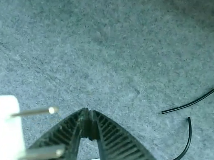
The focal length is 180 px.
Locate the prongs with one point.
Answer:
(35, 112)

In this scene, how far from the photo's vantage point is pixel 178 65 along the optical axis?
0.912 feet

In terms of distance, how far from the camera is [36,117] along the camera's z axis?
0.871ft

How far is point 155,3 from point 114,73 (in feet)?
0.423

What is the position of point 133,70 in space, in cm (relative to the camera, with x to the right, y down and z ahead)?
(4.0, -1.5, 27.7)

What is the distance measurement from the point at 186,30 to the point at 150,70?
3.32 inches

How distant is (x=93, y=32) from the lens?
0.287 m

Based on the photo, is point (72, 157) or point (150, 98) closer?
point (72, 157)

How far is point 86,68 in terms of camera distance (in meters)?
0.277

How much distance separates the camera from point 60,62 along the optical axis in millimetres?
279

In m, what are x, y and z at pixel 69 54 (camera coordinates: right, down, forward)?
(-0.058, -0.039, 0.281)

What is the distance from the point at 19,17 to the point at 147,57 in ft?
0.693

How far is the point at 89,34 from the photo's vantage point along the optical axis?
0.287m

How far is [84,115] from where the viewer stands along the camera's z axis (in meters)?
0.123

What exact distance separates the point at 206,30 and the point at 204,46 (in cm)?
2.6

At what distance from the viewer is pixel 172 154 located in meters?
0.257
